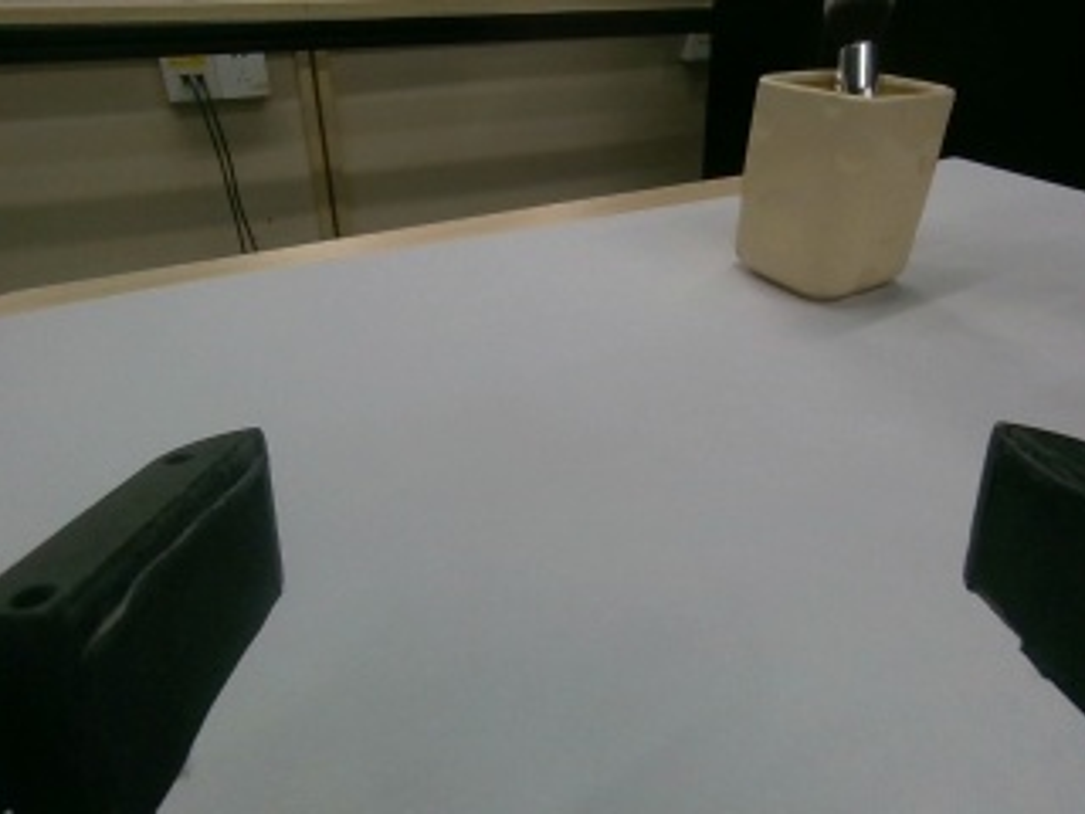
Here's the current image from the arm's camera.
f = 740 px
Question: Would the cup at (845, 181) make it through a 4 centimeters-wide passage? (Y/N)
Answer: N

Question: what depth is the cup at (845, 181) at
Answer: 364 millimeters

